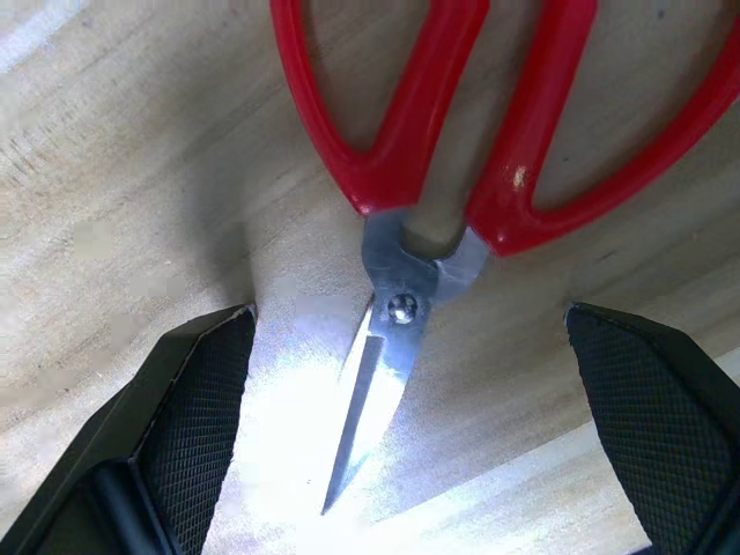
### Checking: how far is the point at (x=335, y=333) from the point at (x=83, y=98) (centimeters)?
7 cm

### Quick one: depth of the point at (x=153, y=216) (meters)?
0.10 m

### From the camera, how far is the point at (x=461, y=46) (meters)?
0.08 m

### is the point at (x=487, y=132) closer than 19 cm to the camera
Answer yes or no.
Yes

